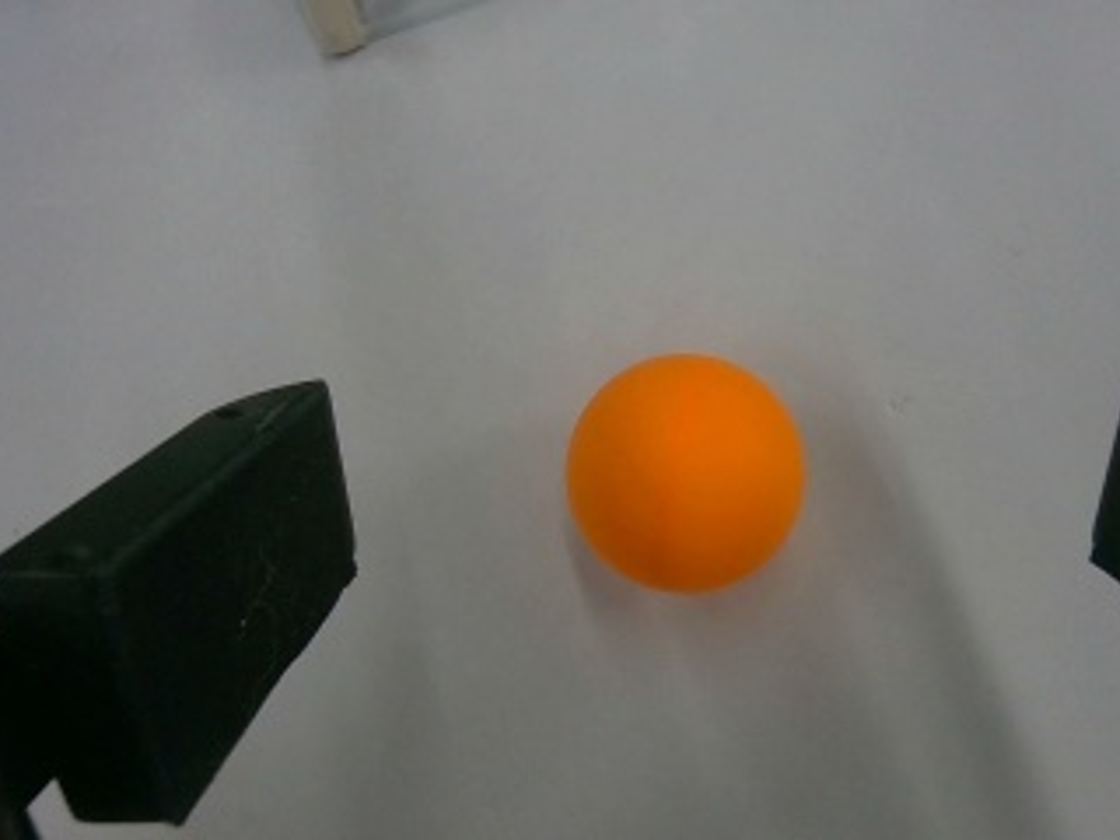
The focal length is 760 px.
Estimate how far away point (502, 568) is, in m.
0.147
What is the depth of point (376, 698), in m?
0.142
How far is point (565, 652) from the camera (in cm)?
14.2
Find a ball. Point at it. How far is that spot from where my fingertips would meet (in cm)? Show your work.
Where the fingertips would meet: pixel (727, 464), depth ≈ 11.2 cm
Ball: pixel (684, 474), depth ≈ 11.5 cm
Ahead = object depth − fingertip depth = 11.5 − 11.2 = 0.3 cm
Right of the fingertips ≈ -0.6 cm
Down from the fingertips ≈ 0.2 cm
Straight-line distance = √(ahead² + right² + down²) = √(0.3² + (-0.6)² + 0.2²) = 0.7 cm
